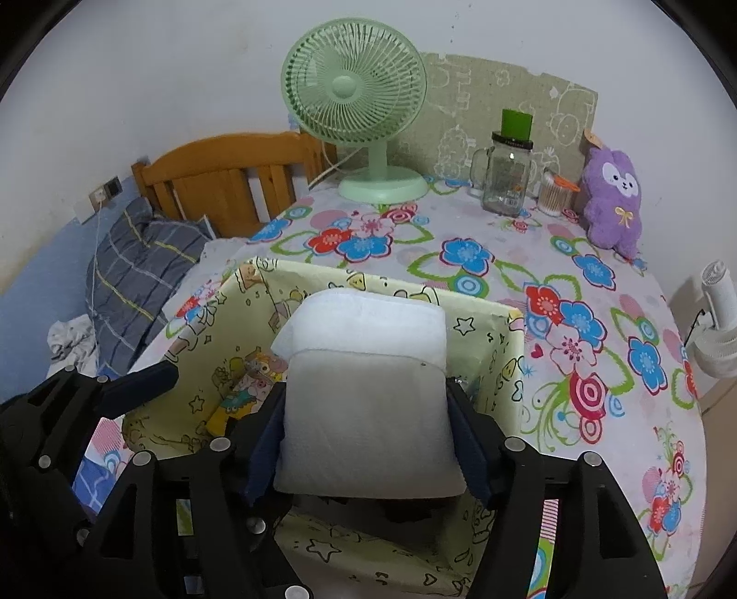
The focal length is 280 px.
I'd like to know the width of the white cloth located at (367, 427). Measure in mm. 59
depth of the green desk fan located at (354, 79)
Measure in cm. 27.5
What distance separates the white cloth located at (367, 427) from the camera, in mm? 92
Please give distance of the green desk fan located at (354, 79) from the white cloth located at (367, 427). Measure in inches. 15.4
